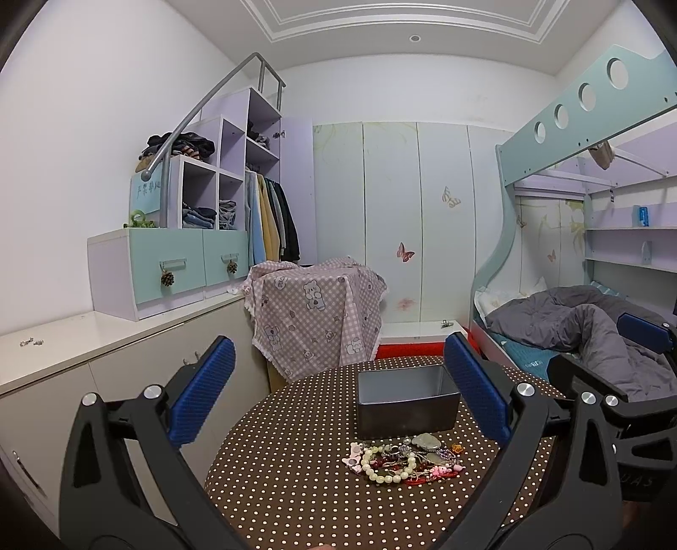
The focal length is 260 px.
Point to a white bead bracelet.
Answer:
(383,468)

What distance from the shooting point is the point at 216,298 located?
0.982 metres

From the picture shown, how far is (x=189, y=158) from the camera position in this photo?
0.864 metres

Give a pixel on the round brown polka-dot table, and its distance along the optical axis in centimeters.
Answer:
[287,473], 23.5 centimeters

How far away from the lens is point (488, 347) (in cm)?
130.2

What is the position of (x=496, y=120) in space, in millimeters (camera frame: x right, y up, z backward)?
(1205, 1090, -1544)

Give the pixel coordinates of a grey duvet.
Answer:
[593,325]

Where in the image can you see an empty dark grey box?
[405,400]

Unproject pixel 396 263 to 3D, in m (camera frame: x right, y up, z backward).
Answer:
(0.386, -0.013, -1.761)

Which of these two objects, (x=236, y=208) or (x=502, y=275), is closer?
(x=236, y=208)

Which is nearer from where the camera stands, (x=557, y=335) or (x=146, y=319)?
(x=146, y=319)

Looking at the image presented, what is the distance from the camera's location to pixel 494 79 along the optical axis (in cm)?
150.0

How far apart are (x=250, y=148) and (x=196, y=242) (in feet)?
2.596

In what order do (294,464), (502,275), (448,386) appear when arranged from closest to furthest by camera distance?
(294,464) < (448,386) < (502,275)

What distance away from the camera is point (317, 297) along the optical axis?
1111 mm

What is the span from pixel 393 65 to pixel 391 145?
766 millimetres

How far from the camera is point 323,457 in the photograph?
26.7 cm

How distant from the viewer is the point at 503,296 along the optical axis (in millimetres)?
1524

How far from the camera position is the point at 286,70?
1799 millimetres

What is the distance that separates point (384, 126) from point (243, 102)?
0.985m

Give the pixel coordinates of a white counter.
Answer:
[85, 338]

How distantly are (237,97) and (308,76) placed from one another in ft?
2.713
